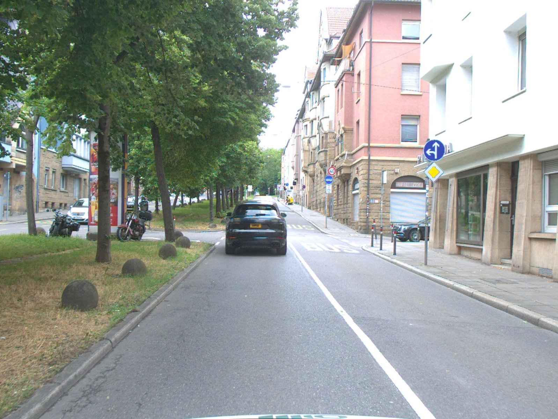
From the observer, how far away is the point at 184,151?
68.4 feet

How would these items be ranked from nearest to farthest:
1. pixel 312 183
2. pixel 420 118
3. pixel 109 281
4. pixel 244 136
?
pixel 109 281 < pixel 244 136 < pixel 420 118 < pixel 312 183

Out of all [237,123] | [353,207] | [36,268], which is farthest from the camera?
[353,207]

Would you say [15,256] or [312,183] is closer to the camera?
[15,256]

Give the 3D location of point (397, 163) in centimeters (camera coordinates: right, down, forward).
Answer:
(773, -286, 3677)

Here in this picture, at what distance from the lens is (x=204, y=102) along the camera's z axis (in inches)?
713

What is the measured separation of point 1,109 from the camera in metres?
14.8

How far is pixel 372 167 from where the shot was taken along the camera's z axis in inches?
1445

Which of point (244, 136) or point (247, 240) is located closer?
point (247, 240)

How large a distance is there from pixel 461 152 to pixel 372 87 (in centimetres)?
2018

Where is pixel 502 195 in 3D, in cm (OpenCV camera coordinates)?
(610, -37, 1541)

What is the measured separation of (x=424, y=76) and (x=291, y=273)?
437 inches

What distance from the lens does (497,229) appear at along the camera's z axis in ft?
52.1

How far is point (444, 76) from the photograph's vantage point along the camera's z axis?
66.6 feet

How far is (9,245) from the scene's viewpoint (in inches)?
633

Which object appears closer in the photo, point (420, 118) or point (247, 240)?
point (247, 240)

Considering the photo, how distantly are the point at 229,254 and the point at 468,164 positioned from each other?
26.4 ft

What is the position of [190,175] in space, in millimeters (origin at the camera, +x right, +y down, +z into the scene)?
(-3565, -1292, 22719)

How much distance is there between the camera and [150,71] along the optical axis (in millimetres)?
12665

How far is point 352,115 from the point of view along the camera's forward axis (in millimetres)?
41505

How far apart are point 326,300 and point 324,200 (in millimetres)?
49101

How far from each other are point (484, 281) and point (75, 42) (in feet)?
30.5

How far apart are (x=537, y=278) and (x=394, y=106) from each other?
25.4 meters
